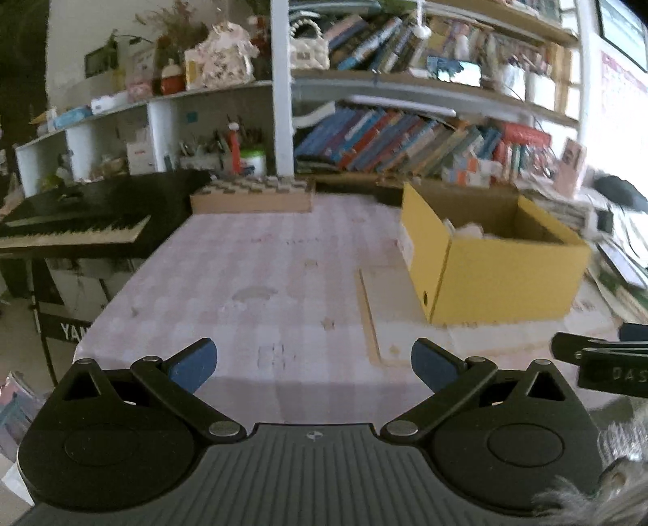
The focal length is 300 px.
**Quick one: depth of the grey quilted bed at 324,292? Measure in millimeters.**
This photo doesn't show any grey quilted bed.

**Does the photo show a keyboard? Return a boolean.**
true

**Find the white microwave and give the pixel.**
The camera can't see the white microwave from here.

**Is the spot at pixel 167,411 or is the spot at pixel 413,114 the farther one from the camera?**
the spot at pixel 413,114

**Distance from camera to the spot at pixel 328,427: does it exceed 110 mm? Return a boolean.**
false

